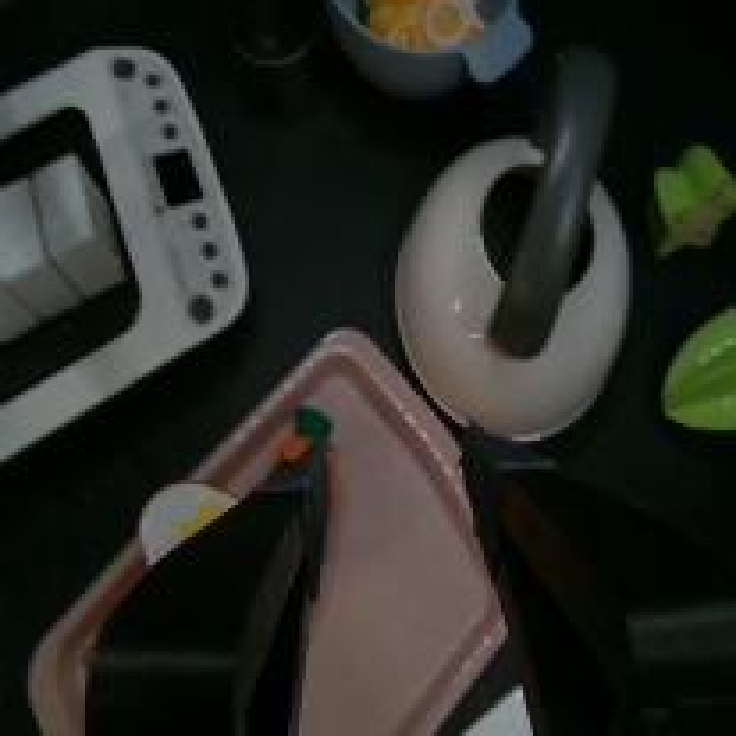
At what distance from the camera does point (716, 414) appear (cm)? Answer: 27.7
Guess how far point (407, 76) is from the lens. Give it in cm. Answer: 30.2
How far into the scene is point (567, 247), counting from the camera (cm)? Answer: 20.7
